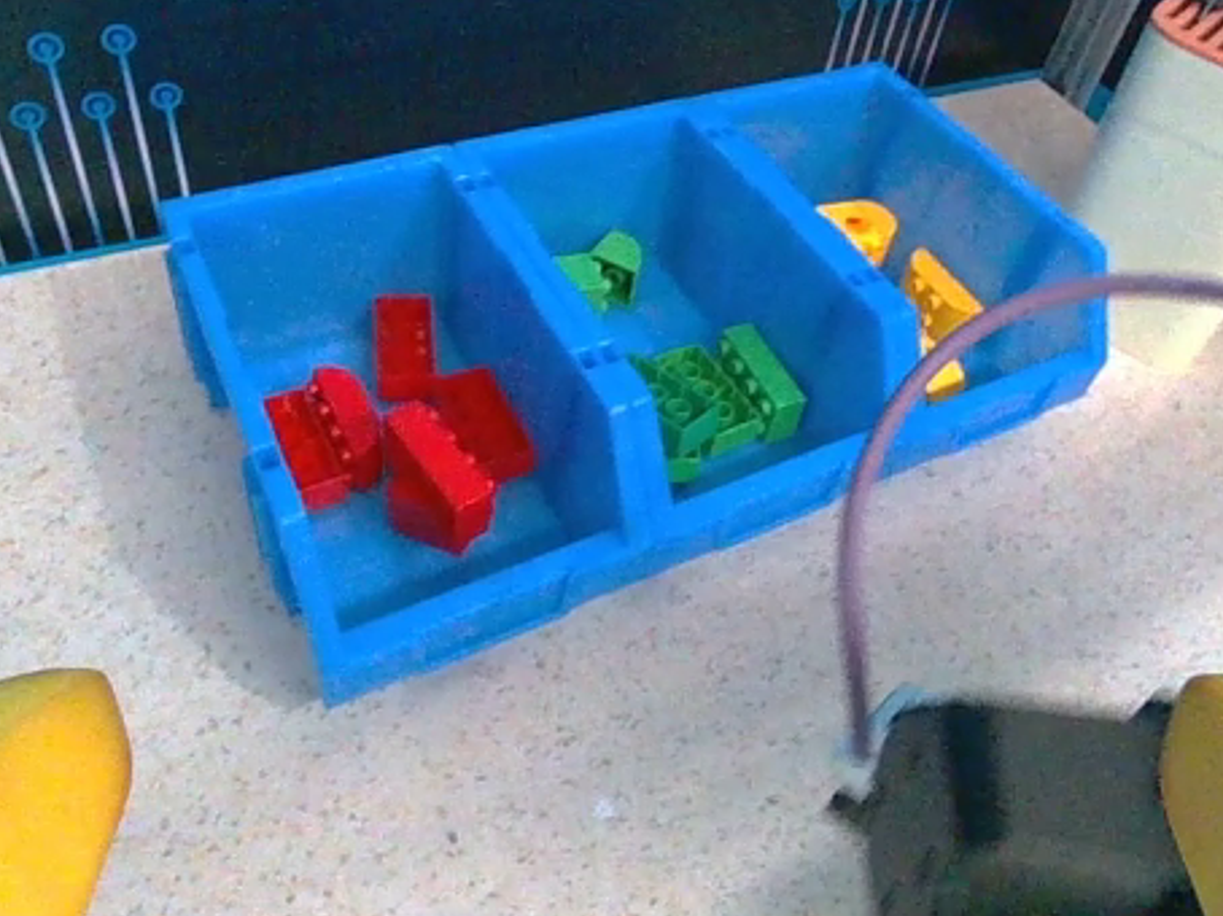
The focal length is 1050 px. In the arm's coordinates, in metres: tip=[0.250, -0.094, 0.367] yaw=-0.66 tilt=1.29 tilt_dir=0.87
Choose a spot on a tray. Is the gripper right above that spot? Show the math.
Tray: at (437, 631)
Going straight down, the gripper lands: below the picture
Error right in the picture ≈ -0.040 m
Error up in the picture ≈ 0.189 m
Picture right, in the arm's axes = (cos(yaw), sin(yaw)) = (cos(-0.66), sin(-0.66)) = (0.790, -0.613)
Picture up, in the arm's axes = (-sin(yaw), cos(yaw)) = (0.613, 0.790)
Move = error right × picture right + error up × picture up = -0.040 × (0.790, -0.613) + 0.189 × (0.613, 0.790) = (0.084, 0.174) m
Goal = tip + move = (0.250, -0.094) + (0.084, 0.174) = (0.334, 0.080) m
Distance to move = √(0.084² + 0.174²) = 0.193 m
Lined up (within 0.02 m)? 0.193 ≥ 0.02, so no
